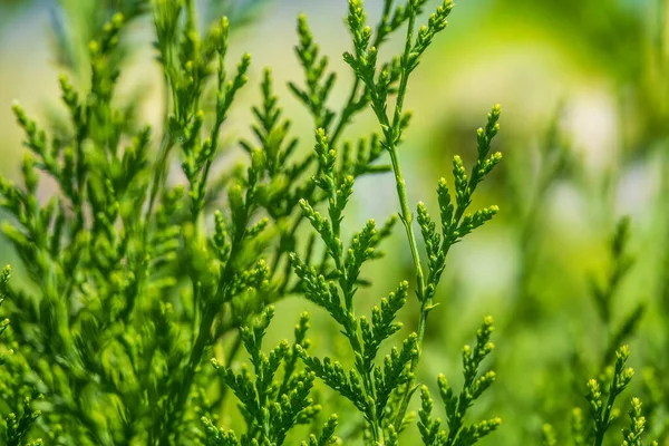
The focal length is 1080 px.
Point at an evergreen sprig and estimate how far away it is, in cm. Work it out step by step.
Location: (340, 303)
Edges: (318, 129), (383, 442)
Size in pixels = sqrt((383 - 318)^2 + (442 - 129)^2) = 320 px
Physical size: about 8.0 cm
Distance from the camera = focal length * physical size / size in pixels = 1080 * 8.0 / 320 = 27.0 cm
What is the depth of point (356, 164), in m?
0.328
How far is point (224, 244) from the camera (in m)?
0.297
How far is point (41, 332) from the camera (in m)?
0.316
